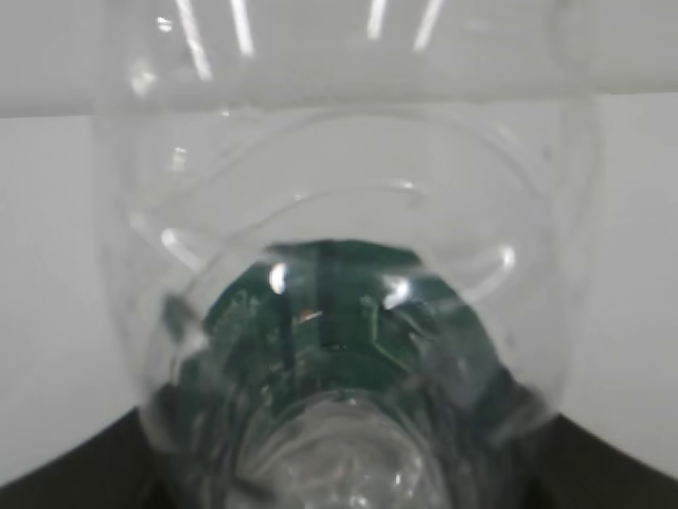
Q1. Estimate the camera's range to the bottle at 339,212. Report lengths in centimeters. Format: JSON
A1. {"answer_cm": 27.3}

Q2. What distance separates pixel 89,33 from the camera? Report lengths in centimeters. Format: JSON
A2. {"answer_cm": 34.6}

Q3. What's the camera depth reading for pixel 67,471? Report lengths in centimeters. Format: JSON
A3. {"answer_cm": 6.6}

